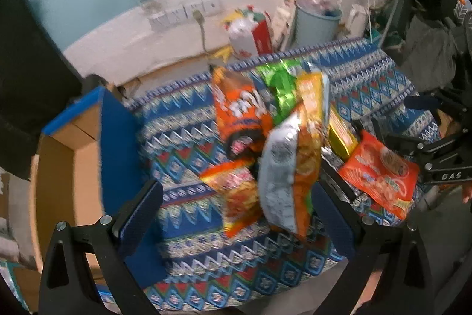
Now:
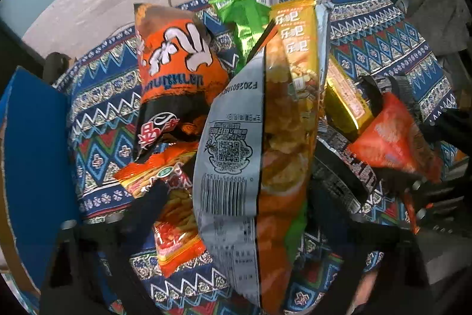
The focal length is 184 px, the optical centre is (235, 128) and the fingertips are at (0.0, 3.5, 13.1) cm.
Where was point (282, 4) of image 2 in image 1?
[303, 75]
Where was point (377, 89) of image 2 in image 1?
[362, 128]
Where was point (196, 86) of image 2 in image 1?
[259, 125]
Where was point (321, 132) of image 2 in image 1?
[325, 154]
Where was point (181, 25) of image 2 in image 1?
[250, 89]
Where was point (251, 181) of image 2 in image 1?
[291, 167]
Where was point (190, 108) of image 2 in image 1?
[256, 136]
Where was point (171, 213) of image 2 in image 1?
[242, 194]
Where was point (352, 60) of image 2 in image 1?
[349, 107]
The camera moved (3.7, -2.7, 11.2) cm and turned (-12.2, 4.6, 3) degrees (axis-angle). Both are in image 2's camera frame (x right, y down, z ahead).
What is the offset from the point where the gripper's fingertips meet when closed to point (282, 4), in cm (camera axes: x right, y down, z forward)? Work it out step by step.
Match in image 1: (303, 75)
Lens distortion: too large to triangulate
Depth by eye ≈ 13.6 cm
Right of the camera ≈ 4.2 cm
Down from the camera ≈ -11.3 cm
Offset = (right, down, depth) − fingertips = (4.2, -11.3, 13.6) − (0.0, 3.5, 13.1) = (4.2, -14.8, 0.5) cm
Would the fingertips close on that exact spot? no
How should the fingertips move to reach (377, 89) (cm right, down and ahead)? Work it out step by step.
Match in image 1: (362, 128)
Lens distortion: significant, but it mostly cancels in the depth
With the camera's turn undone = (362, 128) rotated by (12.2, -4.6, -3) degrees = (343, 83)
Parallax in x = 343 − 377 = -34 px
Pixels from centre = 343 − 235 = 108 px
Depth = (focal length × move right − pixels from centre × move ahead) / parallax = (184 × 3.7 − 108 × 11.2) / (-34) = (680.8 − 1209.6) / (-34) = -528.8 / (-34) = 15.6 cm
Right of the camera ≈ 15.7 cm
Down from the camera ≈ -4.3 cm
Offset = (right, down, depth) − fingertips = (15.7, -4.3, 15.6) − (0.0, 3.5, 13.1) = (15.7, -7.8, 2.5) cm
Would the fingertips close on that exact spot? no
